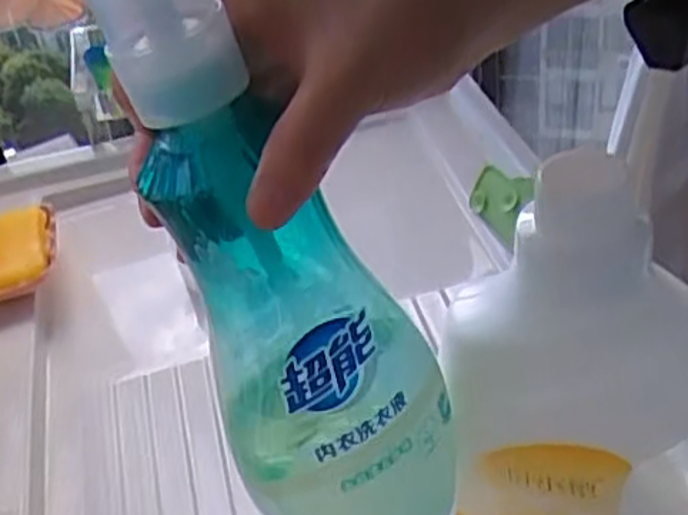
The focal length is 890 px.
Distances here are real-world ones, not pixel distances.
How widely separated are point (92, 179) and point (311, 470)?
25.53 inches

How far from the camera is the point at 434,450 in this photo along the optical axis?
40.2 centimetres

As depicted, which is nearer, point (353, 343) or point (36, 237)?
point (353, 343)

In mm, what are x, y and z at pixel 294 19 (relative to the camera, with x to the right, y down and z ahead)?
(-18, -87, 323)

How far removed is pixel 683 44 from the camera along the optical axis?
0.371m

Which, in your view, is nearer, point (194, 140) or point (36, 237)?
point (194, 140)

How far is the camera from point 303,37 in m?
0.334

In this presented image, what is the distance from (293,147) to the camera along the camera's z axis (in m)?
0.297

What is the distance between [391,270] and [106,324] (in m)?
0.445

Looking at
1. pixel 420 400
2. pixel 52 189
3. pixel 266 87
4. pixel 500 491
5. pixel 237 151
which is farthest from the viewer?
pixel 52 189

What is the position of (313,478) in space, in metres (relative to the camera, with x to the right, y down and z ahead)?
(-0.013, 0.093, 0.374)

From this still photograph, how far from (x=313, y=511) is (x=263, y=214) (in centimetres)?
14.9

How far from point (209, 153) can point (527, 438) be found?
0.209 metres

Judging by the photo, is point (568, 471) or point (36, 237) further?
point (36, 237)

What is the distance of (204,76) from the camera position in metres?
0.306

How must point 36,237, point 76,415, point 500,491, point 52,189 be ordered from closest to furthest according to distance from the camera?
point 500,491, point 76,415, point 36,237, point 52,189

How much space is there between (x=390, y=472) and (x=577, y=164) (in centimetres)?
15.4

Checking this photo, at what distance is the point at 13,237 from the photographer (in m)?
0.845

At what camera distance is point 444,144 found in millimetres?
852

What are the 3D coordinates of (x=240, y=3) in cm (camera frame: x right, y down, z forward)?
(-3.6, -8.8, 30.5)

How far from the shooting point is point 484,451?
43.5 cm

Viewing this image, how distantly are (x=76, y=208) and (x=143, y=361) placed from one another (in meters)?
0.400

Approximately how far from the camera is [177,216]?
1.035 ft
